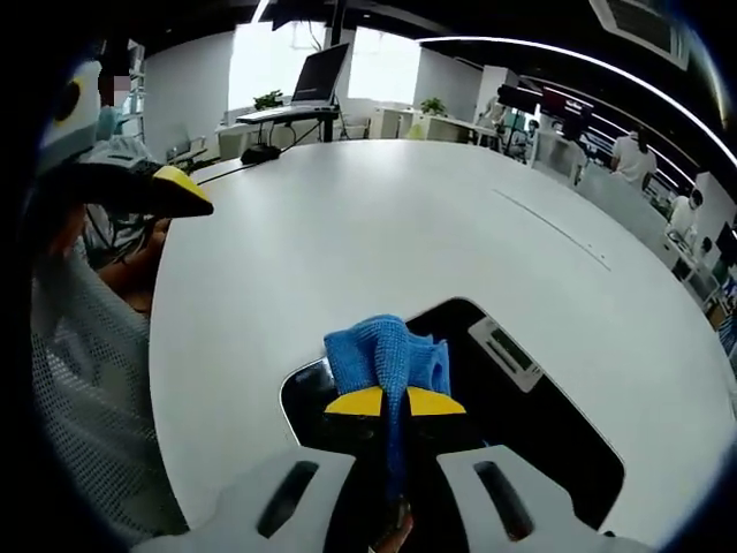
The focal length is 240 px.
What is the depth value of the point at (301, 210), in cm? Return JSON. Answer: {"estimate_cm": 28.7}
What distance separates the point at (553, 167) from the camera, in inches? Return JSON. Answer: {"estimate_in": 56.7}
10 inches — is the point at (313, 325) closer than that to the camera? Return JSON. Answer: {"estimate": true}
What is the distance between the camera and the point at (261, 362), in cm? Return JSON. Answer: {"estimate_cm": 13.6}
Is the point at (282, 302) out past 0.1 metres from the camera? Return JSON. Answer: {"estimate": true}
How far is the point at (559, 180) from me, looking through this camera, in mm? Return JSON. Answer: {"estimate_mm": 1421}
